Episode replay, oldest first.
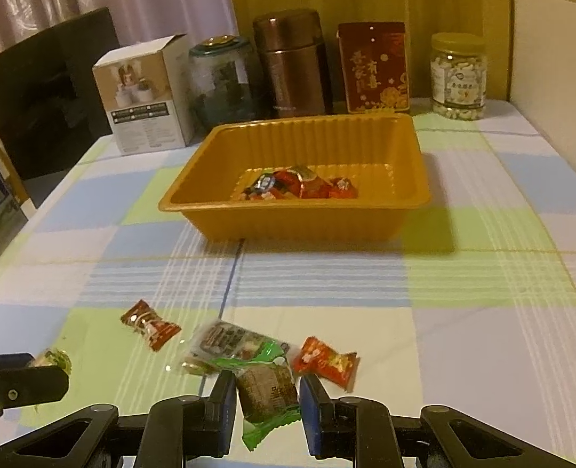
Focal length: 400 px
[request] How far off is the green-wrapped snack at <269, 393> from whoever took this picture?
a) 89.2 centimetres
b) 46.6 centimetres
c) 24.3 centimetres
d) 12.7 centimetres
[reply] d) 12.7 centimetres
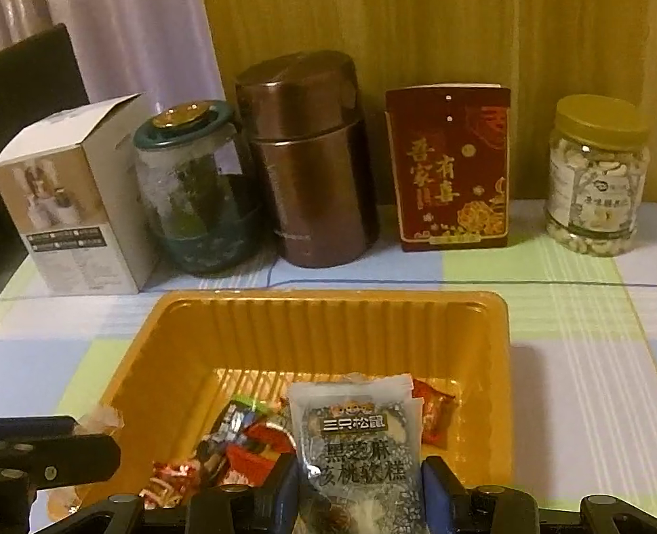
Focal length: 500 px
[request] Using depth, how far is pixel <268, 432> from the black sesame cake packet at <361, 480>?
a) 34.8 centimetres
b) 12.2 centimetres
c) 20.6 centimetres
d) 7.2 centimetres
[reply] c) 20.6 centimetres
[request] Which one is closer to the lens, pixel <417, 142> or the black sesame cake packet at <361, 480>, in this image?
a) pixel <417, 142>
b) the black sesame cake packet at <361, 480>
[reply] b) the black sesame cake packet at <361, 480>
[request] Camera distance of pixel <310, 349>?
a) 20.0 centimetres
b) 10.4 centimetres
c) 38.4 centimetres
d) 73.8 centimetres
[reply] c) 38.4 centimetres
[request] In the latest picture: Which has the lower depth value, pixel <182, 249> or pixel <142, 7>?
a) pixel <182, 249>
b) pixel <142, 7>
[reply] a) pixel <182, 249>
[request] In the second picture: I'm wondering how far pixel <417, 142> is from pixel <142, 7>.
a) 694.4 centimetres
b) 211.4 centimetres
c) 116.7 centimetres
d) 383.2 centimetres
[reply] c) 116.7 centimetres
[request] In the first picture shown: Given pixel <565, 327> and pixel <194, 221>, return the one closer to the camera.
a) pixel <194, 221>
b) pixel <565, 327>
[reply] b) pixel <565, 327>
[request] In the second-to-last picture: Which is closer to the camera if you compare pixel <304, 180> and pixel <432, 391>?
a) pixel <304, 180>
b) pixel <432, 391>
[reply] b) pixel <432, 391>
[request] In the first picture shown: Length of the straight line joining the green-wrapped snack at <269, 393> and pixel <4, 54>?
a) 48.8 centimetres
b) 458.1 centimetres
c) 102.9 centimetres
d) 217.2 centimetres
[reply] c) 102.9 centimetres
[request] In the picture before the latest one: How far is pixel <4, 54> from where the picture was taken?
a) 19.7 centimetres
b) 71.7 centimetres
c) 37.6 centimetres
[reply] b) 71.7 centimetres
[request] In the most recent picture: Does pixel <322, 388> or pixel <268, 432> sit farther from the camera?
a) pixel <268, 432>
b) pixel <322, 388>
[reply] a) pixel <268, 432>
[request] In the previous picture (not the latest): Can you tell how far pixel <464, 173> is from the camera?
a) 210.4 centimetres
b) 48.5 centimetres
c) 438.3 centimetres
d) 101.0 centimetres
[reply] b) 48.5 centimetres
